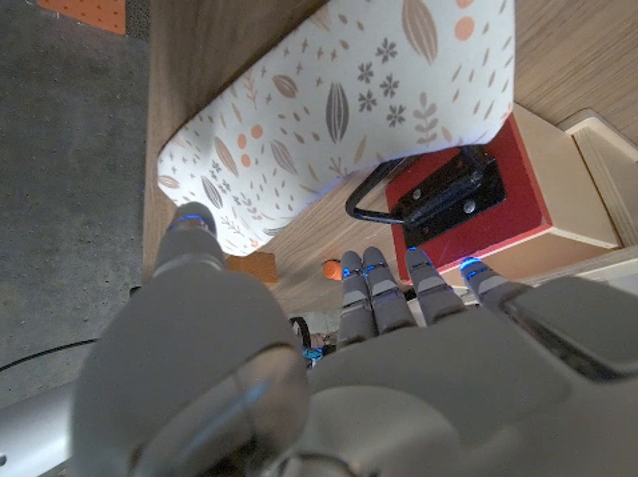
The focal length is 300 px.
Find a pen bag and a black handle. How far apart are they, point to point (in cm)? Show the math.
Pen bag: at (350, 108), depth ≈ 11.6 cm
Black handle: at (443, 200), depth ≈ 20.9 cm
Gap in the image plane ≈ 7.6 cm
Depth gap = 20.9 - 11.6 = 9.3 cm
Straight-line distance = sqrt(gap in the image plane^2 + depth gap^2) = sqrt(7.6^2 + 9.3^2) = 12.0 cm
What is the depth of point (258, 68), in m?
0.13
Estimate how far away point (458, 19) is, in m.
0.10
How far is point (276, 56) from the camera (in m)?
0.12
